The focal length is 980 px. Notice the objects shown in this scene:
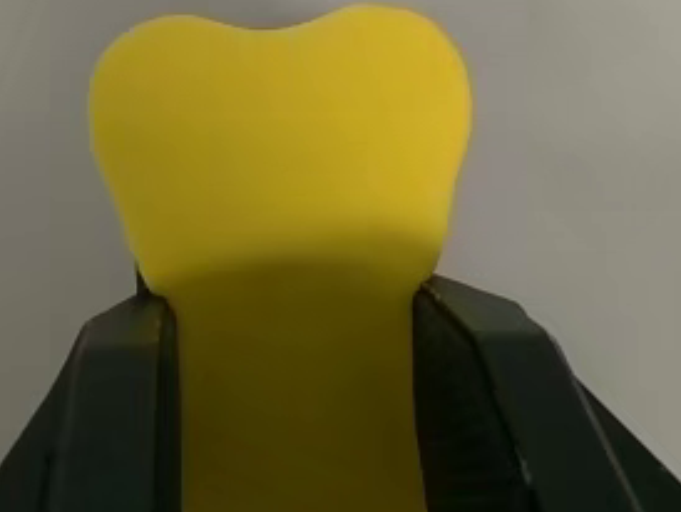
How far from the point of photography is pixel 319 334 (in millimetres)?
94

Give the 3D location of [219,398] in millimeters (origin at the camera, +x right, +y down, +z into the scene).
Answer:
(-11, 13, 92)

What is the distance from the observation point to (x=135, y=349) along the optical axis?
0.249 ft

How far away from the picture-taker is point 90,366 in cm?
7.4

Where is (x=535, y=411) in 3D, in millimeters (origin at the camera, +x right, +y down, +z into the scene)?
(14, 11, 73)

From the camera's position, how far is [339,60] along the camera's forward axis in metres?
0.094

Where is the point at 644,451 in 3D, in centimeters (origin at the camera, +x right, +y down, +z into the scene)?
(2.1, 1.4, 7.4)

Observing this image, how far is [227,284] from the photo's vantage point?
92 mm

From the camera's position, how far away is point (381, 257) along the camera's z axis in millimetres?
95

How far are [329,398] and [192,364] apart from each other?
0.53 inches

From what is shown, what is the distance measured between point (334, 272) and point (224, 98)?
19mm

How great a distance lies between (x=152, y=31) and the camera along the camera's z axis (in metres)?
0.091

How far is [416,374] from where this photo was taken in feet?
0.310

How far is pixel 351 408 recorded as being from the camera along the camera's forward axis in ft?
0.312
